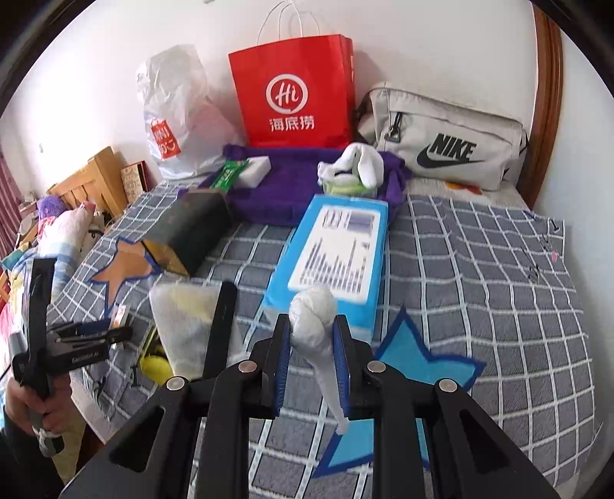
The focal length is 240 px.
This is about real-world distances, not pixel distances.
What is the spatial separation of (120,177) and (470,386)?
120.0 cm

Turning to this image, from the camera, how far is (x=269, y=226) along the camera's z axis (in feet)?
1.098

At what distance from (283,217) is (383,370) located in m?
0.269

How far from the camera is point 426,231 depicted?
0.296 m

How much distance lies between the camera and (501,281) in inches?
8.76

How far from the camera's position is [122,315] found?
0.227m

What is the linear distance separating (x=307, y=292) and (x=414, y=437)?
0.285 ft

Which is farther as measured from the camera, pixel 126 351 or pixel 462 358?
pixel 126 351

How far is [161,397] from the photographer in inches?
2.09

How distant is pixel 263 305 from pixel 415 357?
0.142 metres

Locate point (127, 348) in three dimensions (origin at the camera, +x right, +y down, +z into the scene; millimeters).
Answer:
(-225, 106, 208)

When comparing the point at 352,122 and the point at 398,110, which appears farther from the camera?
the point at 352,122

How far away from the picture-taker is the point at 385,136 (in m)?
0.384

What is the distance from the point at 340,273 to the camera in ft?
0.629

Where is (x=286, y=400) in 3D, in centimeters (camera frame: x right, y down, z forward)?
(-2.2, 11.6, 17.3)

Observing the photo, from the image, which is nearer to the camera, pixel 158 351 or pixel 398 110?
pixel 158 351

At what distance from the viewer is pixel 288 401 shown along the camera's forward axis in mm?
172
